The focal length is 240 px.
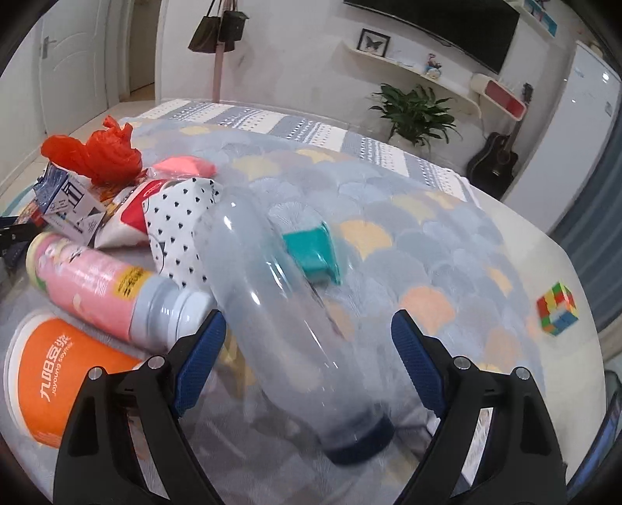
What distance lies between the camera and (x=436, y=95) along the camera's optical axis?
115.6 cm

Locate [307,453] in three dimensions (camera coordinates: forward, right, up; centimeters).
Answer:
(10.3, -0.2, -11.7)

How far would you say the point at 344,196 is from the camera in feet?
0.858

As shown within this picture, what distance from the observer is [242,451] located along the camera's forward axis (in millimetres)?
96

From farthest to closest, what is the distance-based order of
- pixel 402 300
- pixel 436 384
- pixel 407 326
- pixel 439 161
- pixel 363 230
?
pixel 439 161 → pixel 363 230 → pixel 402 300 → pixel 407 326 → pixel 436 384

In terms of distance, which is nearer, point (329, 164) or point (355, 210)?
point (355, 210)

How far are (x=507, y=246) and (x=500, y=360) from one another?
233 millimetres

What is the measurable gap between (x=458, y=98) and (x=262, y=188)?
1.668 meters

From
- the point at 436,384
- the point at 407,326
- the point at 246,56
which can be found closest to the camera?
the point at 436,384

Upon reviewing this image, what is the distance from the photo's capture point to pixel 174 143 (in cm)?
27.4

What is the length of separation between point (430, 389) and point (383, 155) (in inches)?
15.92

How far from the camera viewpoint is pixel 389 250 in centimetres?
21.9

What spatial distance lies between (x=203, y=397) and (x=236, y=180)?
212 mm

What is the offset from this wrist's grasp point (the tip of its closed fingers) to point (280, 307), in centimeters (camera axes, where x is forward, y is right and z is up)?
(-2.7, -1.5, 1.2)

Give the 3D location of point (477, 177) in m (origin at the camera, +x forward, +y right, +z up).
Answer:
(1.405, 1.235, 0.560)

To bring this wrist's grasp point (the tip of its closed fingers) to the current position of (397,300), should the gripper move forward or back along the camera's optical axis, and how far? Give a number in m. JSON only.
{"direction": "forward", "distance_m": 0.056}

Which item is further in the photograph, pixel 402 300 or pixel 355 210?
pixel 355 210

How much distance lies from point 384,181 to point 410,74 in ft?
4.605

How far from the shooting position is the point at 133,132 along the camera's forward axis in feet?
0.931

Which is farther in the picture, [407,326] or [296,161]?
[296,161]

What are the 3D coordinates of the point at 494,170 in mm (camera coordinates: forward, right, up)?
(1321, 1371, 611)

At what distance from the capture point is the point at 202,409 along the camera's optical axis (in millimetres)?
107

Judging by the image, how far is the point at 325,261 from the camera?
0.174 metres

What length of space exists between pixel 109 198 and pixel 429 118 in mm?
1291

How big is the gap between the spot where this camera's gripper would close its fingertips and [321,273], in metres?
0.053

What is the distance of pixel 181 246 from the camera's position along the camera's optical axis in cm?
14.3

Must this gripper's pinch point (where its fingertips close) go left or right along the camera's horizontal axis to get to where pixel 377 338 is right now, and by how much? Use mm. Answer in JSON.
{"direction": "right", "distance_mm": 47}
